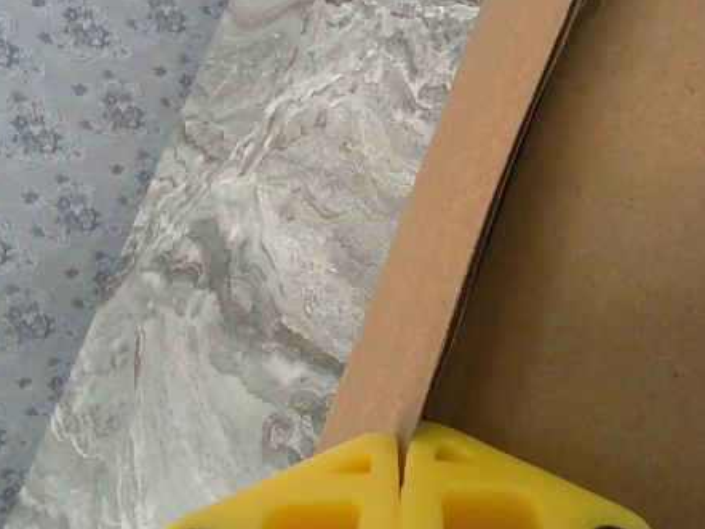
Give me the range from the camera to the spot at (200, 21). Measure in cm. About 69.2 cm.
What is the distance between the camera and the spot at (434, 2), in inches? About 15.8 in from the camera.
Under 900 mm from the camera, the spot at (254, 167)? Yep
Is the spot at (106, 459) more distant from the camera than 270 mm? Yep
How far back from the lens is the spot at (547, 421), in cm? Roughly 9.4 cm from the viewpoint.
